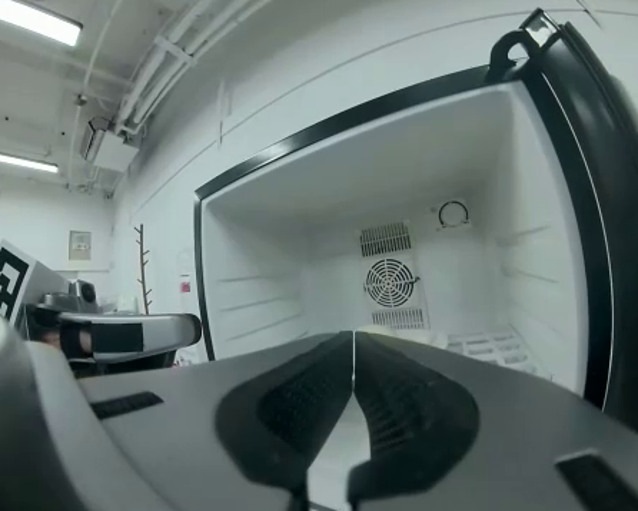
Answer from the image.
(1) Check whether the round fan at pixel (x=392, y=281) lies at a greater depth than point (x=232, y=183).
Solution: yes
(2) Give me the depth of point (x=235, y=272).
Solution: It's roughly 31.4 centimetres from the lens.
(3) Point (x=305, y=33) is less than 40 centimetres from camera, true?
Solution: no
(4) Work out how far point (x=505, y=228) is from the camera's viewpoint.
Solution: It's about 18.9 centimetres away.
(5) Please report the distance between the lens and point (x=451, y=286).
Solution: It's roughly 29.6 centimetres from the lens.
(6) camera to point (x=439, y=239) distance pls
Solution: Maybe 30.3 centimetres.
